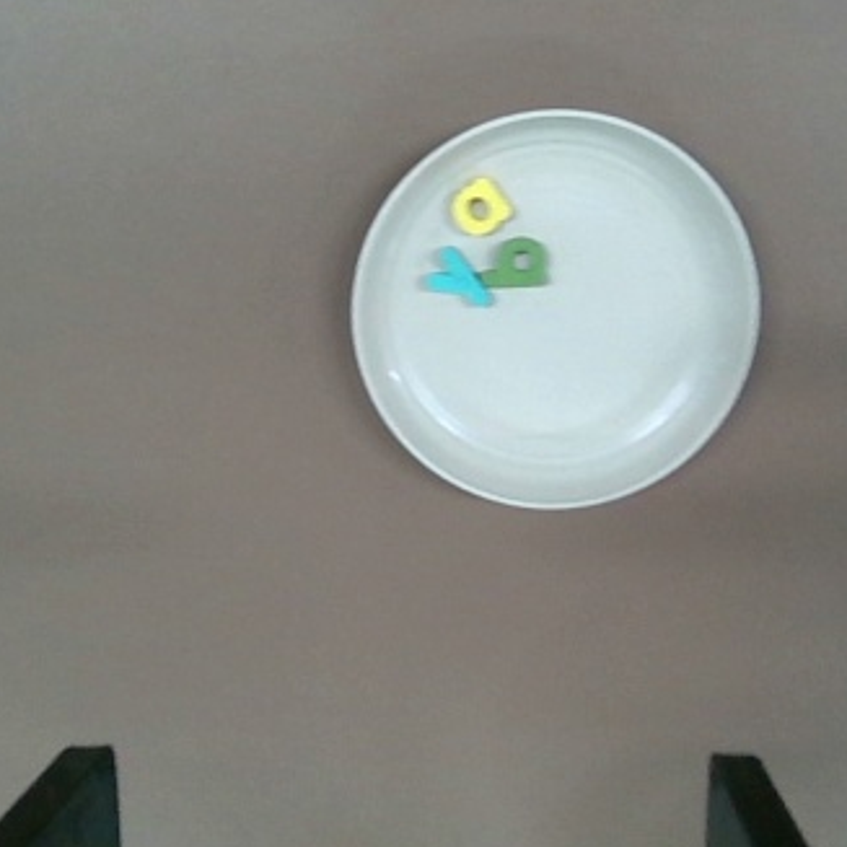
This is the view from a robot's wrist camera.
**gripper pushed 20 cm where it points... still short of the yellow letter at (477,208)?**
Yes.

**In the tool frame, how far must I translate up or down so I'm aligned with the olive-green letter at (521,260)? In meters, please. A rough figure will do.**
Up 0.09 m.

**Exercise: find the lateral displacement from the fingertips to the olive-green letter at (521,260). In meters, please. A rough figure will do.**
Right 0.03 m.

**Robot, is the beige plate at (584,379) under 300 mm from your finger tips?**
No.

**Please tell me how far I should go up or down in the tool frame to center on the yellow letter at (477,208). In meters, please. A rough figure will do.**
Up 0.12 m.

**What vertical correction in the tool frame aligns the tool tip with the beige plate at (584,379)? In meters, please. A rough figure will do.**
Up 0.03 m.

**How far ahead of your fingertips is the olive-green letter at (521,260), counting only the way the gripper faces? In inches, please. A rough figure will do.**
Approx. 14 in.

